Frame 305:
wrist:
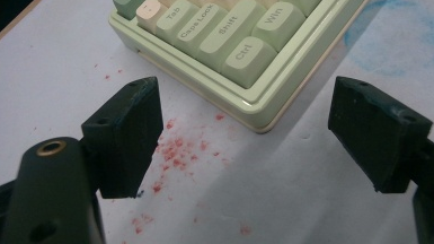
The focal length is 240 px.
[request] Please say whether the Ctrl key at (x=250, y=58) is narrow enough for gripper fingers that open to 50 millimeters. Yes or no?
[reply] Yes
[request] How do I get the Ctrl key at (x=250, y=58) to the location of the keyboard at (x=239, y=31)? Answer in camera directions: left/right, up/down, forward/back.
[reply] Left: 5 millimeters / up: 15 millimeters / forward: 11 millimeters
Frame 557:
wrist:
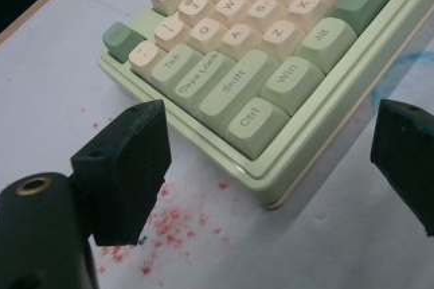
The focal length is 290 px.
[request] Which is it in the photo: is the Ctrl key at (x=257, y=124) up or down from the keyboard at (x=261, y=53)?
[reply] Down
